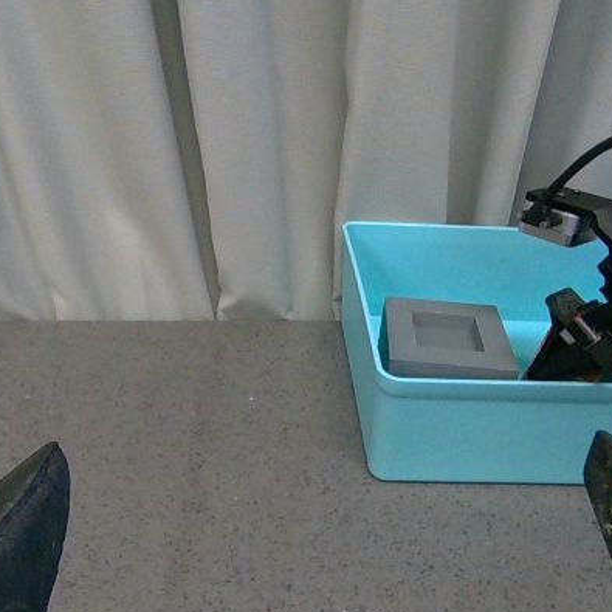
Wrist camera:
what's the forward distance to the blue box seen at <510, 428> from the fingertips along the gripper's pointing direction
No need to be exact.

10 in

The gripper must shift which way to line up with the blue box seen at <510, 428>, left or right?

Right

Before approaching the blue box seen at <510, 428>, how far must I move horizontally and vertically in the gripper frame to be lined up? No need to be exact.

6 in to the right; 7 in down

